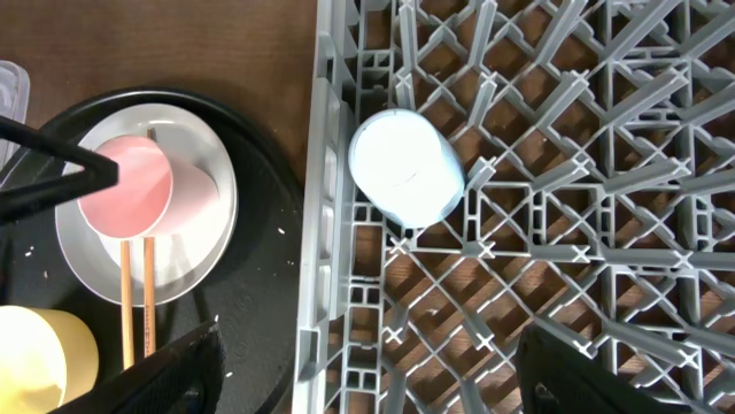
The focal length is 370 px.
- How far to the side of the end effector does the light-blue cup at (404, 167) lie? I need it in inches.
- 0.9 in right
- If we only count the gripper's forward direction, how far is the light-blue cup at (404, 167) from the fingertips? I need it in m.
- approximately 0.137 m
